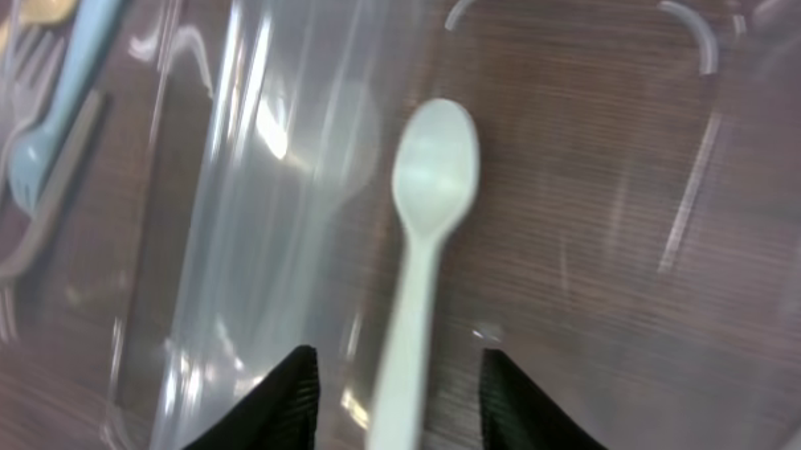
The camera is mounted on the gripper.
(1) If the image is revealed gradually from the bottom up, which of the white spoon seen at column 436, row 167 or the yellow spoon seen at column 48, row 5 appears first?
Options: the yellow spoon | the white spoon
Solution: the white spoon
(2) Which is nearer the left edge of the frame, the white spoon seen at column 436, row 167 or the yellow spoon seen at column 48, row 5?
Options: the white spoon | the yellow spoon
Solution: the yellow spoon
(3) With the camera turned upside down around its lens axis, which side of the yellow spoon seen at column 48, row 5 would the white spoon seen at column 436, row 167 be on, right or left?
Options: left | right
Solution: left
